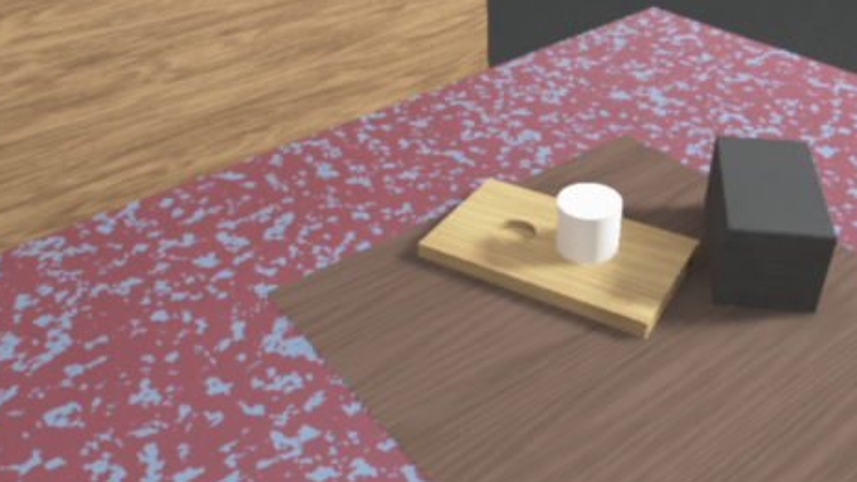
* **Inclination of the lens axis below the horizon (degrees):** 36
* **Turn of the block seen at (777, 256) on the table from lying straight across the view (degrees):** 77
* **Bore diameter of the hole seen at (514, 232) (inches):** 1
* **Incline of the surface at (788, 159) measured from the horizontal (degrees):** 0
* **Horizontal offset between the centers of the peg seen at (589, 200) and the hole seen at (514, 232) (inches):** 2
